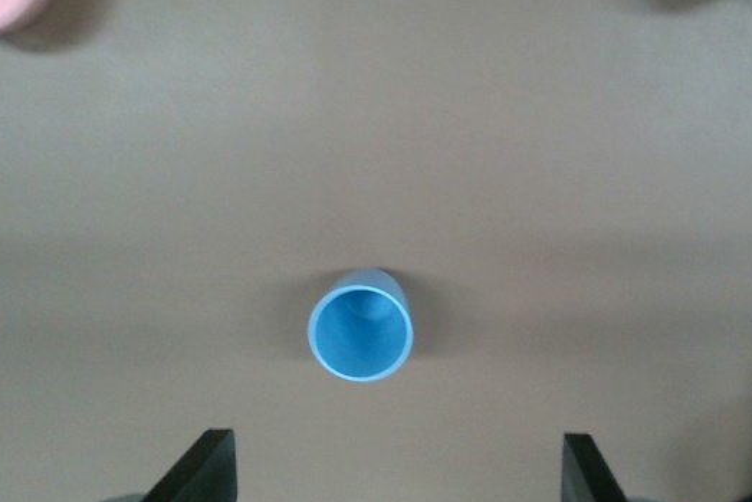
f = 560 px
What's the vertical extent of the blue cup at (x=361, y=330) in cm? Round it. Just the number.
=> 10
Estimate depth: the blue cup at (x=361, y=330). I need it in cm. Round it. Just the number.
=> 51
